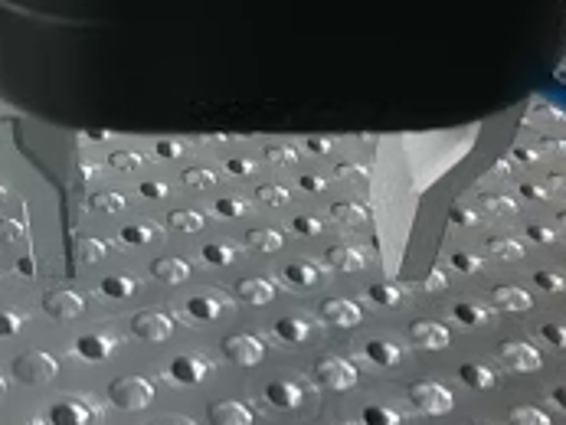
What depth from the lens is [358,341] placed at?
222mm

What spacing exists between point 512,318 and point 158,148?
0.331ft

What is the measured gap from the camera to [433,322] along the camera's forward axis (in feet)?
0.767

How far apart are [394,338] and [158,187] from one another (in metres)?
0.072

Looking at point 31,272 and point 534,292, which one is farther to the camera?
point 534,292

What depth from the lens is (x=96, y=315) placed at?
0.211 metres

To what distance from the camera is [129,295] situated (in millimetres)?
218

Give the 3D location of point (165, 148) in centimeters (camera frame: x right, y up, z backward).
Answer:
(-3.2, 1.8, -27.1)

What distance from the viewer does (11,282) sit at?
0.699 ft

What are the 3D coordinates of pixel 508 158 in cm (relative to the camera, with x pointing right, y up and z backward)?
(6.5, 1.6, -30.1)

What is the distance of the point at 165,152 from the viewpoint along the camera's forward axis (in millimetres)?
272

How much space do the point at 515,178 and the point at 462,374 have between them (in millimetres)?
87

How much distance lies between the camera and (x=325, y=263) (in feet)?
0.795

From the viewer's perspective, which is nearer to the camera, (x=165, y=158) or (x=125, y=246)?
(x=125, y=246)

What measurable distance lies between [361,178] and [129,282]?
3.24 inches

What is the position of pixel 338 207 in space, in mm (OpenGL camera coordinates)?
(14, 1, -264)

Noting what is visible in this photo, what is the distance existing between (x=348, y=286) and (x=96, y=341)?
2.51 inches

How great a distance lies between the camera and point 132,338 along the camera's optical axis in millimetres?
208

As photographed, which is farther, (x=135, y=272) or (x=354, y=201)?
(x=354, y=201)

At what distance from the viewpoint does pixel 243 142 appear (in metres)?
0.279
